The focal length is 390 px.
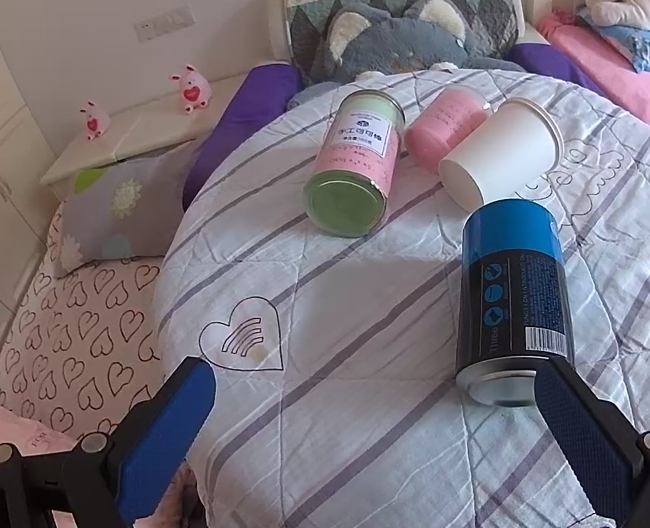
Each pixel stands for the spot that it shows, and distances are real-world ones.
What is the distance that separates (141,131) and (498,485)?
1.43 meters

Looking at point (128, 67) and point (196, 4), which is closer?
point (196, 4)

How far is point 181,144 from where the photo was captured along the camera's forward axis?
1.12 metres

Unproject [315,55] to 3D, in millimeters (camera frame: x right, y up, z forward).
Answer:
(-41, 595, 992)

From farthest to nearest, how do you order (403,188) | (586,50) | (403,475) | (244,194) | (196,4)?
(196,4) > (586,50) > (244,194) > (403,188) > (403,475)

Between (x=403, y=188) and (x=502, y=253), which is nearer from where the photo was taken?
(x=502, y=253)

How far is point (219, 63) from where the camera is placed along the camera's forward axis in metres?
1.26

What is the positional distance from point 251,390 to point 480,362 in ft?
0.48

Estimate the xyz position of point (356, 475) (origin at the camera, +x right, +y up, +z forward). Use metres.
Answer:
(0.014, -0.118, 0.191)

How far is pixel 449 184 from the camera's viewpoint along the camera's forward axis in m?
0.30

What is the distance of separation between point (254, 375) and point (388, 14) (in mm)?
975

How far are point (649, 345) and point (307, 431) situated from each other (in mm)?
226

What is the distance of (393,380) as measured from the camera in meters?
0.22

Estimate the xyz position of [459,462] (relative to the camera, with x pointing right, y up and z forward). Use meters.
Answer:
(0.070, -0.109, 0.181)

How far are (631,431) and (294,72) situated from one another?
3.636 feet

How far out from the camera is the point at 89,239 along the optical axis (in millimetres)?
1047

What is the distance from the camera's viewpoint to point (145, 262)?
1022mm

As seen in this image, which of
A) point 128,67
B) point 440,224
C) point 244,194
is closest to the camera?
point 440,224

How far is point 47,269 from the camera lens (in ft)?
3.81

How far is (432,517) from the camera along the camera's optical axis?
0.544 feet

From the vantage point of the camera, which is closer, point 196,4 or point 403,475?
point 403,475

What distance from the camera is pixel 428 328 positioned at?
23.9 cm

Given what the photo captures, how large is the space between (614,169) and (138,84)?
1628 millimetres
